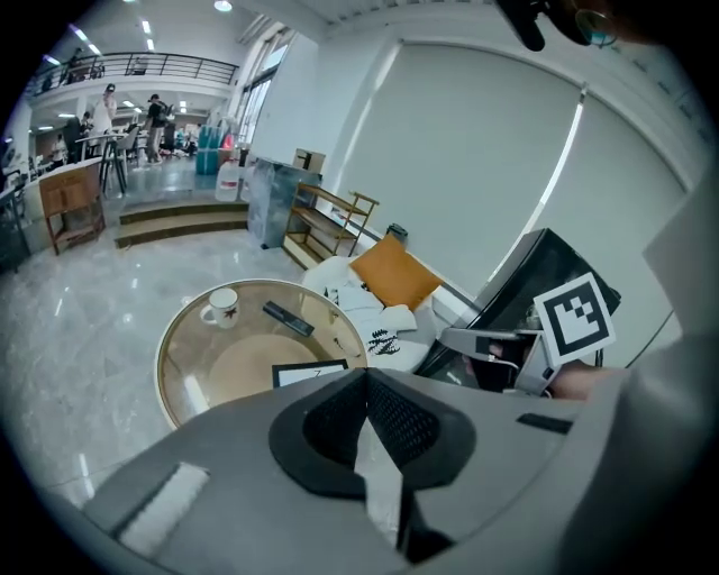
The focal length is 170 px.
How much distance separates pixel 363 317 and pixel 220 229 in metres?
1.787

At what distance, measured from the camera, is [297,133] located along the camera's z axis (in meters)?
1.595

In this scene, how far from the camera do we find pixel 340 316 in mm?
631

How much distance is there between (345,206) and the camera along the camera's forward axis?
115.6 cm

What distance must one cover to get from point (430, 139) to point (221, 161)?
3.580m

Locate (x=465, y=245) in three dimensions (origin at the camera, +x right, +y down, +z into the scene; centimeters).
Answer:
(80.6, -31.9, 117.6)

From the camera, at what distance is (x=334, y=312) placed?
642 mm

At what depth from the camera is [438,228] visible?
1.262 metres

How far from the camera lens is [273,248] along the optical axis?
5.220 feet

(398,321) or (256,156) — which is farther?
(256,156)

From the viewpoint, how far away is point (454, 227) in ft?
3.896

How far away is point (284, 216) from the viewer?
1.464m

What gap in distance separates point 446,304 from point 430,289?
0.241 m

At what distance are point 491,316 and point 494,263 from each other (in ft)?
2.738

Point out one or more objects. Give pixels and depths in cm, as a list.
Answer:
- orange cushion (387, 272): 112.4 cm

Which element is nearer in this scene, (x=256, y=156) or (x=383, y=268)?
(x=383, y=268)

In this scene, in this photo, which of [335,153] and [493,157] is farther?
[335,153]

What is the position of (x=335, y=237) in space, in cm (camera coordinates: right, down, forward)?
(-19.4, -36.5, 122.4)
